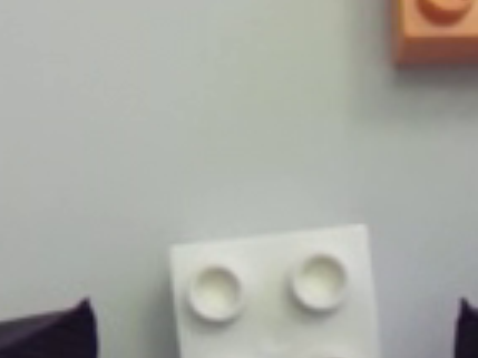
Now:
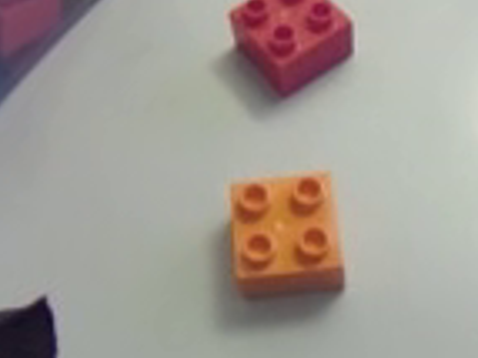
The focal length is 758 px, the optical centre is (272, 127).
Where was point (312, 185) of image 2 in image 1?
out of view
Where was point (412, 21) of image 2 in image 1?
out of view
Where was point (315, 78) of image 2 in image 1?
out of view
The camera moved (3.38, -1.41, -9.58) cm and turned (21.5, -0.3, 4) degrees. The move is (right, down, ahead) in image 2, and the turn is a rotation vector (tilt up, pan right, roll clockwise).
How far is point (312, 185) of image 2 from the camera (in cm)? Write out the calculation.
Match in image 1: out of view, so can't triangulate
Depth by eye ≈ 22.6 cm
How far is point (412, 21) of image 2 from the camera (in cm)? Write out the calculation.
Match in image 1: out of view, so can't triangulate
Depth by eye ≈ 27.8 cm
